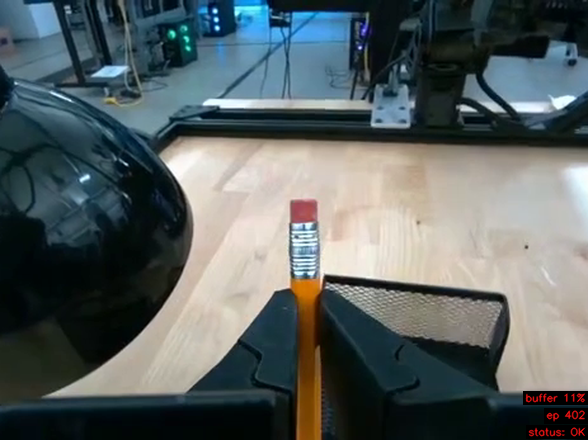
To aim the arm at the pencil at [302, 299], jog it 1 mm to the left and 5 mm up.
